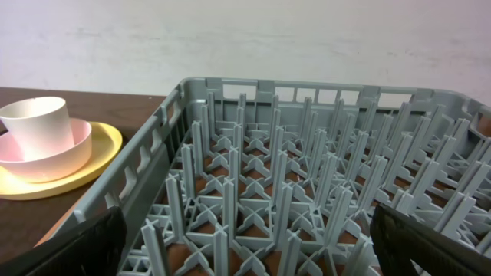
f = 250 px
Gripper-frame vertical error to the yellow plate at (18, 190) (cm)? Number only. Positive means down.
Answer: 12.2
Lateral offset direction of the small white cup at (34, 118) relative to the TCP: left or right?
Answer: left
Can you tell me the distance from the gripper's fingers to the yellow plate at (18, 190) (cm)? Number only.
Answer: 36.4
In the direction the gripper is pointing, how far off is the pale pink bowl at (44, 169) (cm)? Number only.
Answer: 19.8
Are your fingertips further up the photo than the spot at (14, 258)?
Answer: yes
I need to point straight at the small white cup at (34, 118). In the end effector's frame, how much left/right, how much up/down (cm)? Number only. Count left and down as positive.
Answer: [26.9, 3.8]
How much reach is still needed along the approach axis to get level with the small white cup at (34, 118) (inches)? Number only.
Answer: 8.8
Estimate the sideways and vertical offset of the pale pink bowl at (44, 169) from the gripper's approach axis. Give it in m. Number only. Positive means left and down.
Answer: [0.258, 0.100]
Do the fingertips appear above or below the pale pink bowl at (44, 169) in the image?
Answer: below
